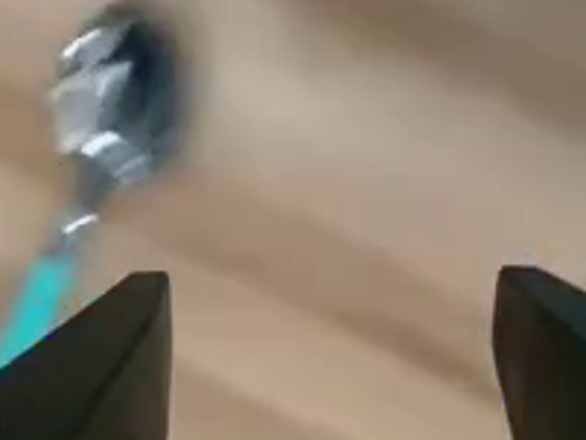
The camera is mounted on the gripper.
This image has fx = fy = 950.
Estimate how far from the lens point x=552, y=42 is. 24.5 centimeters
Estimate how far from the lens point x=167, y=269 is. 28.3 centimeters
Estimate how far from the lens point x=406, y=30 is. 24.9 centimeters
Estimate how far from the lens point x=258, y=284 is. 28.0 centimeters
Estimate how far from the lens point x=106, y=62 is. 26.0 centimeters
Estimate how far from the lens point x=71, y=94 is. 26.7 centimeters
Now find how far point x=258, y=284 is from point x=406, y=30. 8.5 centimeters
